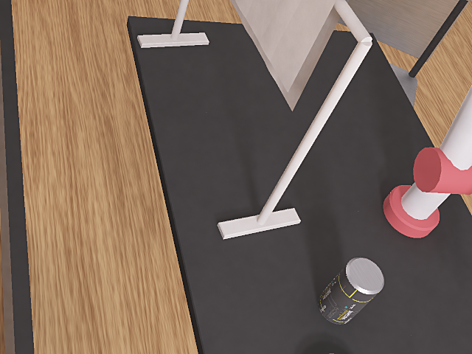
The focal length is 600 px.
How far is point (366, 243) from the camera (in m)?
1.153
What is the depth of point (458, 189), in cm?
109.1
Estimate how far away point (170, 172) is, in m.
1.121
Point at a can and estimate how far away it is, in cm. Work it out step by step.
Pixel: (351, 290)
Edge pixels: (336, 277), (364, 305)
Apparent size = √((364 - 336)² + (305 - 277)²) = 40 px
True size ≈ 6.2 cm
Depth = focal length × true size / apparent size = 600 × 6.2 / 40 = 93.0 cm
